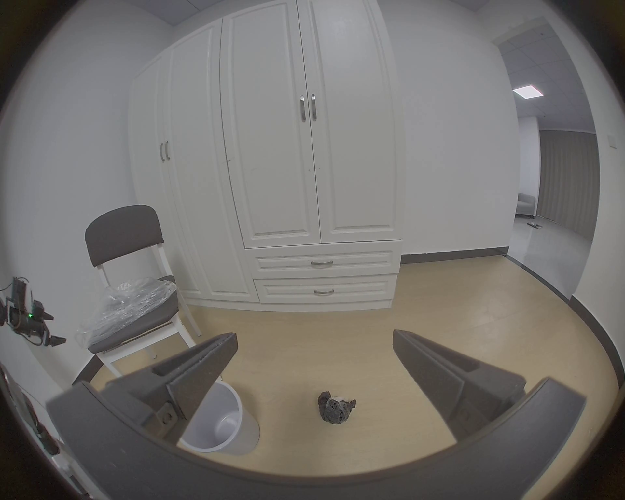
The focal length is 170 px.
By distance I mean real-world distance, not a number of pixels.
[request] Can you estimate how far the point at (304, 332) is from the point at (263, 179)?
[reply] ~796 millimeters
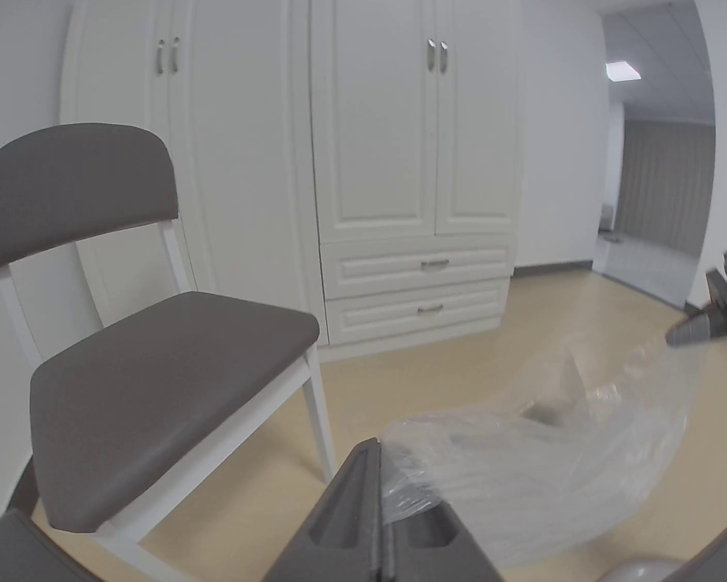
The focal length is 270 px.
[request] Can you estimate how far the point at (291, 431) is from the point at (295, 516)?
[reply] ~257 millimeters
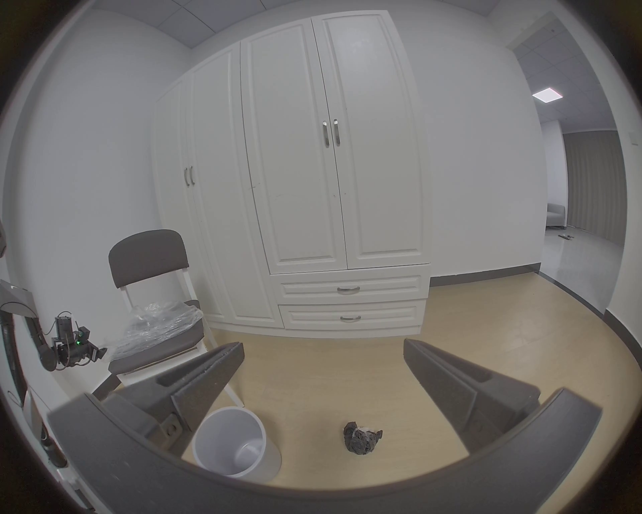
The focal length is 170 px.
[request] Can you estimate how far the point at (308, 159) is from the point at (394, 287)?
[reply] ~697 millimeters
